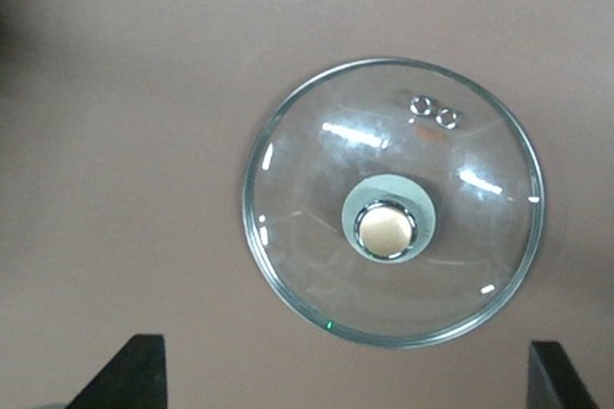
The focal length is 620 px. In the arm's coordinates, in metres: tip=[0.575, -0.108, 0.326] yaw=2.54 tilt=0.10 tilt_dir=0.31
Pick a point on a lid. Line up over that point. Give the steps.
Lid: pixel (393, 188)
Going straight down, the gripper lands at: (399, 149)
Offset right in the picture ≈ -0.004 m
Offset up in the picture ≈ -0.024 m
Picture right, in the arm's axes = (cos(yaw), sin(yaw)) = (cos(2.54), sin(2.54)) = (-0.824, 0.566)
Picture up, in the arm's axes = (-sin(yaw), cos(yaw)) = (-0.566, -0.824)
Move = offset right × picture right + offset up × picture up = -0.004 × (-0.824, 0.566) + (-0.024) × (-0.566, -0.824) = (0.017, 0.018) m
New position = tip + move = (0.575, -0.108) + (0.017, 0.018) = (0.592, -0.090) m
Length of the move = √(0.017² + 0.018²) = 0.025 m
Lined up before moving (within 0.02 m)? 0.025 ≥ 0.02, so no
